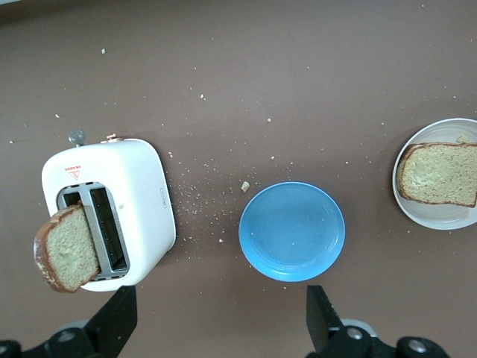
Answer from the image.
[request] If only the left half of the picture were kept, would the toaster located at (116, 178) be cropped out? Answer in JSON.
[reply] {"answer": "no"}
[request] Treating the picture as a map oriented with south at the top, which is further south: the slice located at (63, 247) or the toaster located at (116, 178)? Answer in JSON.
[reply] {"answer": "the toaster"}
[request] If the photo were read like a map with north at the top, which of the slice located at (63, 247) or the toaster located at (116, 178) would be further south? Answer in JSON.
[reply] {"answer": "the slice"}
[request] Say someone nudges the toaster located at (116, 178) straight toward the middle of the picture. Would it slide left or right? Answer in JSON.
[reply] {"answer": "right"}
